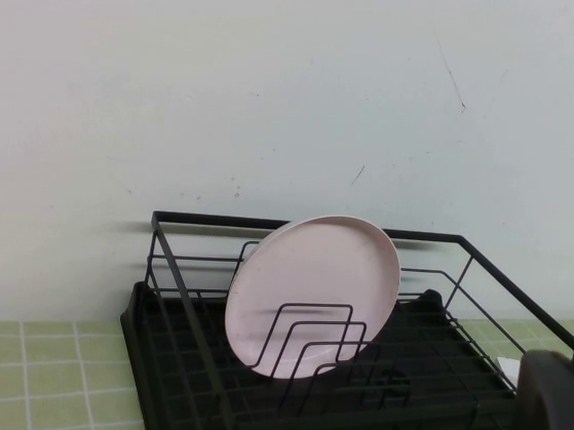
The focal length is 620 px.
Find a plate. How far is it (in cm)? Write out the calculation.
Position in the image: (339, 261)
Endpoints: (244, 363), (378, 229)
Size in the image = √((378 - 244)² + (363 - 229)²) = 190 px
Actual size ≈ 18.7 cm
Distance = focal length × actual size / size in the image = 620 × 18.7 / 190 = 61.0 cm
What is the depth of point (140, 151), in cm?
62.8
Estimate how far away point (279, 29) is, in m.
0.62
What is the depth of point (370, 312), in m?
0.66
